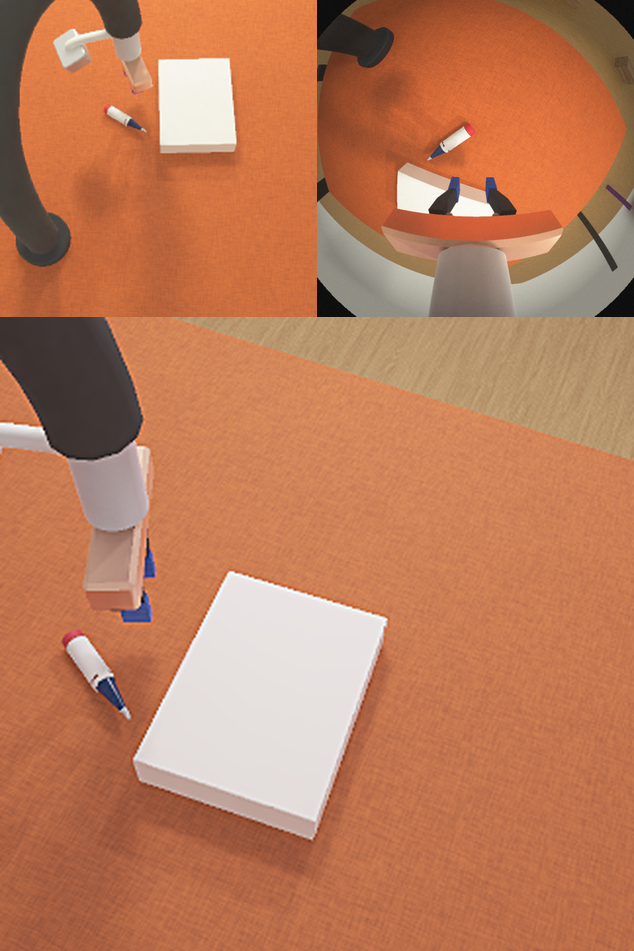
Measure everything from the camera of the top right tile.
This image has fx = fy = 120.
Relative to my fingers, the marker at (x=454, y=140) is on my left.
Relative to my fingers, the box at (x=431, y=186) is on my left.
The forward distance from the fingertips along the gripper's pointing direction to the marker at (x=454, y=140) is 43 millimeters.
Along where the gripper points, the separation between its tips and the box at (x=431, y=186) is 28 millimeters.
